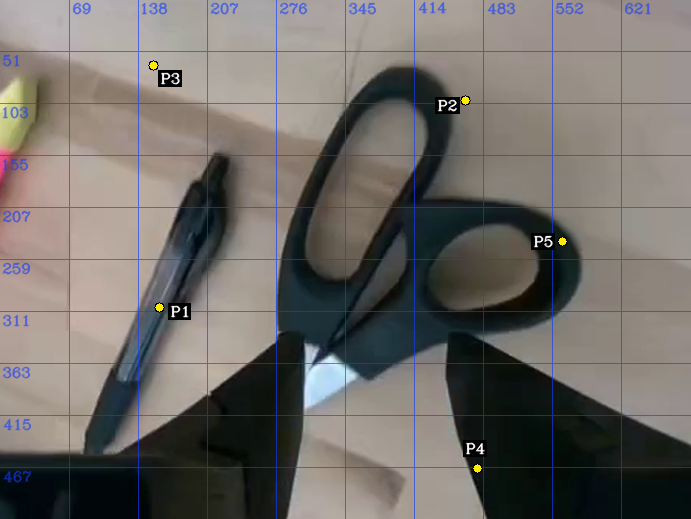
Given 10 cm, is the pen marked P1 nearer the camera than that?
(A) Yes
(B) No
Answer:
B
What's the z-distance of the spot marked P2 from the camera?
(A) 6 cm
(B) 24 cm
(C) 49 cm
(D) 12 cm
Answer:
D
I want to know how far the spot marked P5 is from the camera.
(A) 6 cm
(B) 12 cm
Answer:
B
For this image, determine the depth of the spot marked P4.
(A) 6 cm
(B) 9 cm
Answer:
B
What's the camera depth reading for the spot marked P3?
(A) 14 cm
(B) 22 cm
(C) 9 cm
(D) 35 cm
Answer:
A
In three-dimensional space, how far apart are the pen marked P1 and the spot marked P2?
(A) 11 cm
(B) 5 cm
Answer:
A
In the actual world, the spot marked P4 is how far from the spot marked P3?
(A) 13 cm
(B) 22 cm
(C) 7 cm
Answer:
A
